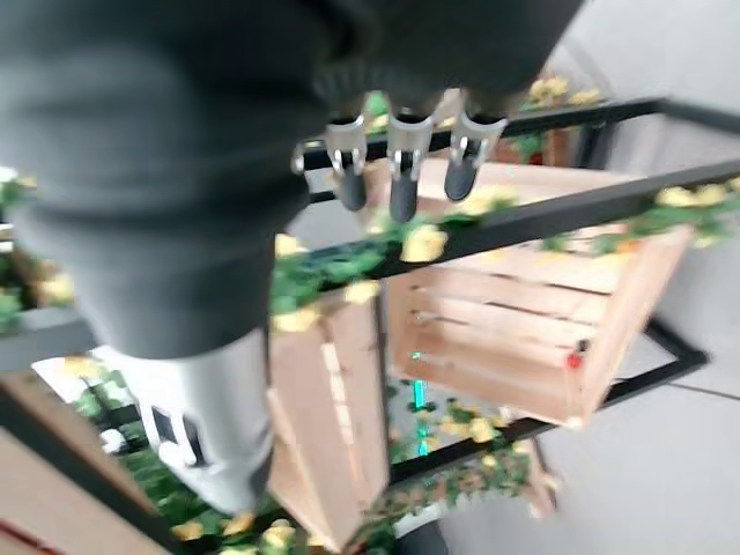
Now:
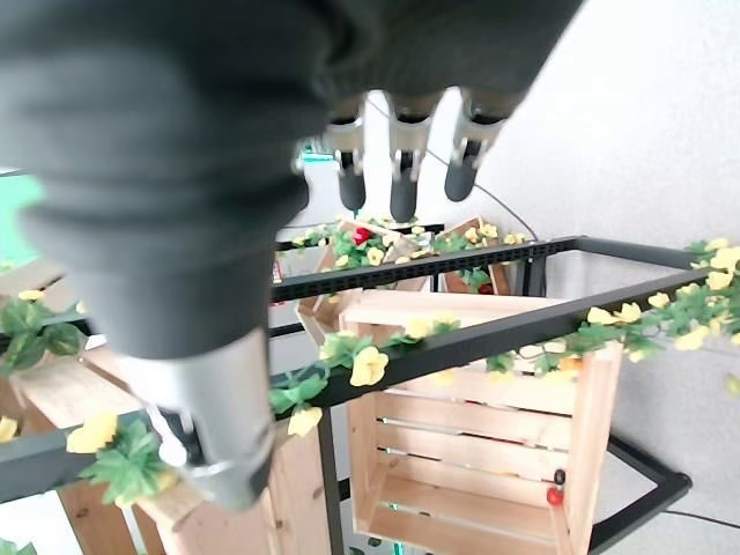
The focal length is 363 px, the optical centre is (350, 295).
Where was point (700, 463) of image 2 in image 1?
[724, 343]
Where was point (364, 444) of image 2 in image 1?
[399, 308]
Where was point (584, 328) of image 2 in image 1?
[653, 210]
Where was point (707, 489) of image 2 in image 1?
[721, 367]
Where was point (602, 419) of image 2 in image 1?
[644, 299]
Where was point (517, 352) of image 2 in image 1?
[573, 232]
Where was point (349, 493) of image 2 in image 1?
[387, 344]
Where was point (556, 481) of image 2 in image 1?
[580, 349]
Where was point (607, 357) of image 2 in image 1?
[669, 242]
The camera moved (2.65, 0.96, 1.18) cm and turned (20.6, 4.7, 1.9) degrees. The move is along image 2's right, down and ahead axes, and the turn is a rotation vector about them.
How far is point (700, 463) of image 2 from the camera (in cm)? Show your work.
In image 1: (724, 343)
Lens distortion: small
Without the rotation = (724, 343) rotated by (-20.6, -4.7, -1.9) degrees = (707, 466)
Disparity in x = 707 - 700 = 7 px, too small to triangulate
Depth by eye ~ 82.0 cm
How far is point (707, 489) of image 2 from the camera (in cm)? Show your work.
In image 1: (721, 367)
Lens distortion: small
Without the rotation = (721, 367) rotated by (-20.6, -4.7, -1.9) degrees = (714, 493)
Disparity in x = 714 - 707 = 7 px, too small to triangulate
Depth by eye ~ 81.6 cm
